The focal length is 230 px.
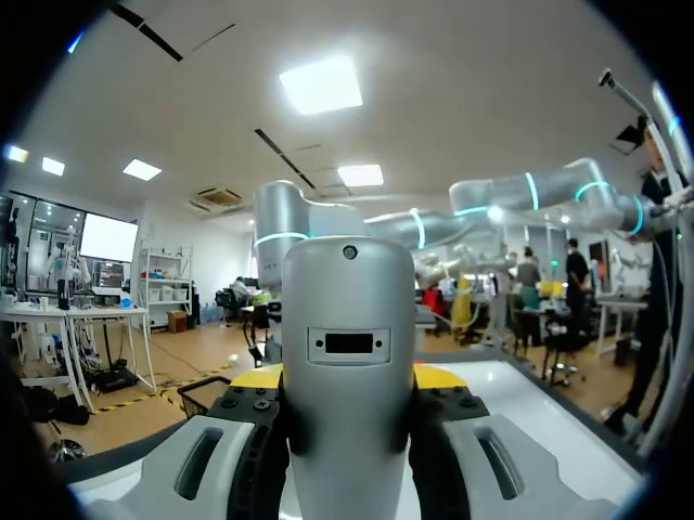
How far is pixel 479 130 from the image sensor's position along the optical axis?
75.64 inches

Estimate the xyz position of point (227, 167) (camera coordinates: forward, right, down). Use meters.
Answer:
(2.675, -1.769, -1.424)

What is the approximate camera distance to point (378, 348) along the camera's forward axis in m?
0.074

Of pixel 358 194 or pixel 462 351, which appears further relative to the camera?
pixel 358 194

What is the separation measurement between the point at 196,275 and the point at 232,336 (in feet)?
5.906

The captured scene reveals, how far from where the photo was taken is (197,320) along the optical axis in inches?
159.72

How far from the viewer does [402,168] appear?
2996mm

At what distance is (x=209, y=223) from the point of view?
4621mm

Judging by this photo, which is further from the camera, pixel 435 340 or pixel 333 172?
pixel 435 340

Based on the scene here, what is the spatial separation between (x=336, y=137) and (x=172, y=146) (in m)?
2.079

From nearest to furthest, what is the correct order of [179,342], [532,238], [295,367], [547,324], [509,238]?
1. [295,367]
2. [547,324]
3. [179,342]
4. [532,238]
5. [509,238]

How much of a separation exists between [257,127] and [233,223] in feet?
12.012

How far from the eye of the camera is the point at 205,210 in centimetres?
420.4

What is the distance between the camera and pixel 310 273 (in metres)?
0.077

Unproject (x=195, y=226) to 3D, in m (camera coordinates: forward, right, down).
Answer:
(4.241, -3.521, -0.924)

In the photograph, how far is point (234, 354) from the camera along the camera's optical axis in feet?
8.794

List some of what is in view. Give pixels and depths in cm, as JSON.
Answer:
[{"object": "probe", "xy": [349, 358], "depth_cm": 7.3}]

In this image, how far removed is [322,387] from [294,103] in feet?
7.630
